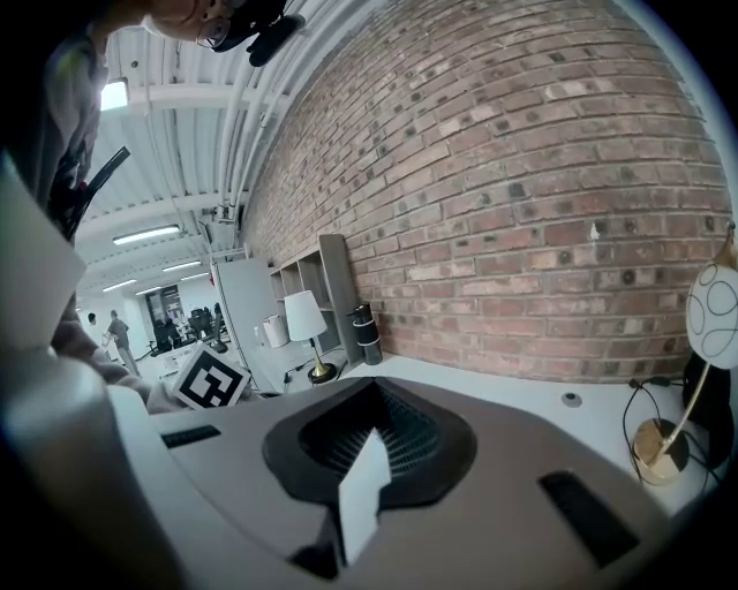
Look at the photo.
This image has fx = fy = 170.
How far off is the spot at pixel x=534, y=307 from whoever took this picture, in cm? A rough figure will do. Its depth is about 35 cm.
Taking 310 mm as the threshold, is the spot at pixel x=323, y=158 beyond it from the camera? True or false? True.
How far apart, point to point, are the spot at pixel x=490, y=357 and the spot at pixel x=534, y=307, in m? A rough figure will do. It comes to 0.20 m.
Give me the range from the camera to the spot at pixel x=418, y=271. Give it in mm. It's about 570 mm away.
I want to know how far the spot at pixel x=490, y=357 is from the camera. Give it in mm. Maybe 459 mm.
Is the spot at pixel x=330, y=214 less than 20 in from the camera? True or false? False.
